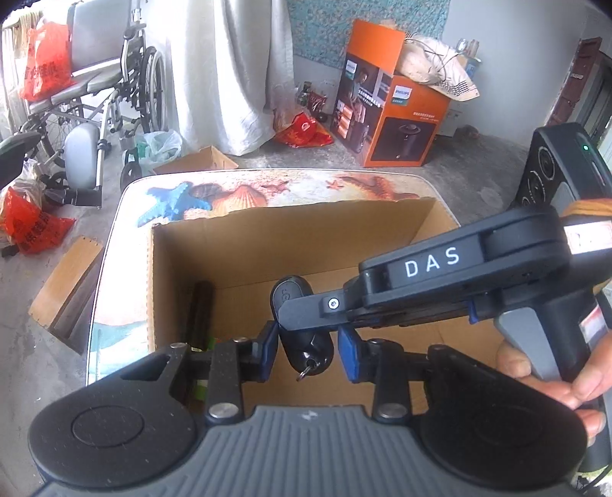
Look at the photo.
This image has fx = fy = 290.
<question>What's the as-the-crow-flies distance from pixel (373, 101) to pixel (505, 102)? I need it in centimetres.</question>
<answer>About 200.2 cm.</answer>
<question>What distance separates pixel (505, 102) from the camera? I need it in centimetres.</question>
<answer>About 200.2 cm.</answer>
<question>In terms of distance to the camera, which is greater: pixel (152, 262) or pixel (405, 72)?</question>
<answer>Pixel (405, 72).</answer>
